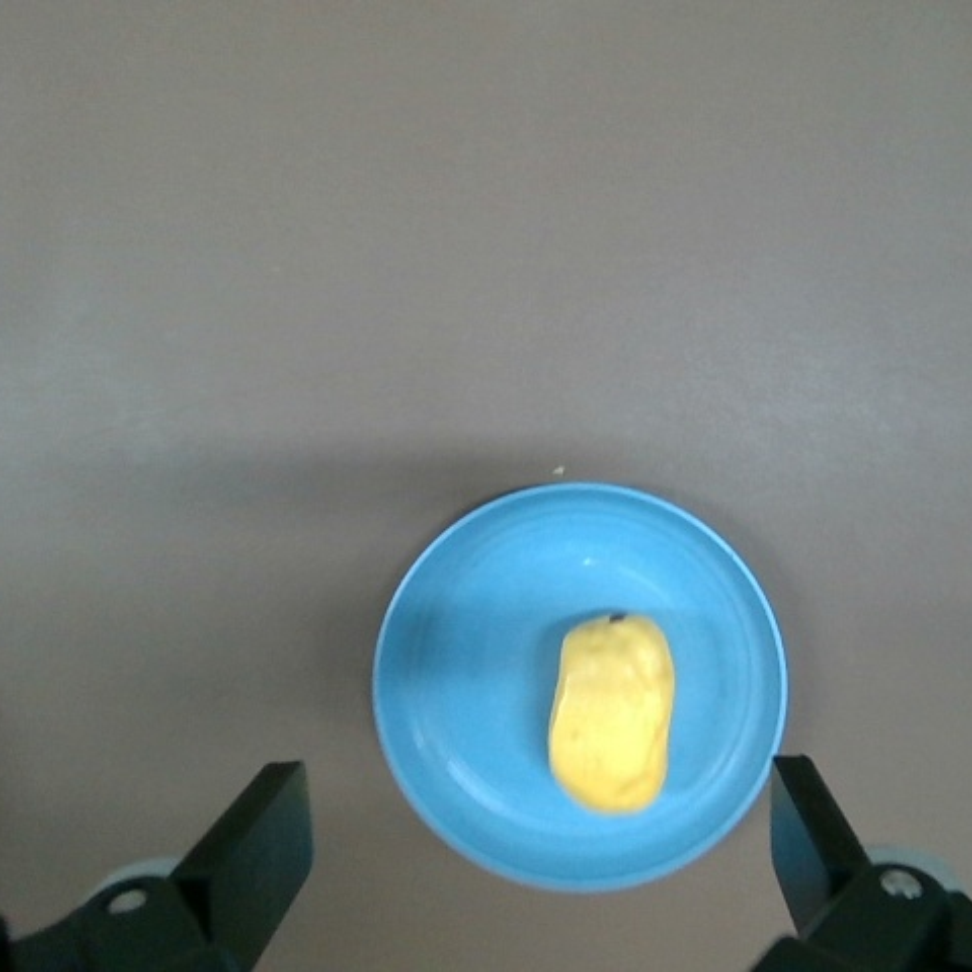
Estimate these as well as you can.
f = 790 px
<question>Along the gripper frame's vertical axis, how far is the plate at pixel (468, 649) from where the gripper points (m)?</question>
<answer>Down by 0.046 m</answer>
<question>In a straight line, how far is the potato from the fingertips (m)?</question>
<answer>0.180 m</answer>
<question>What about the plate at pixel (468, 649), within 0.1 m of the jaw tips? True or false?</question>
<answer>False</answer>
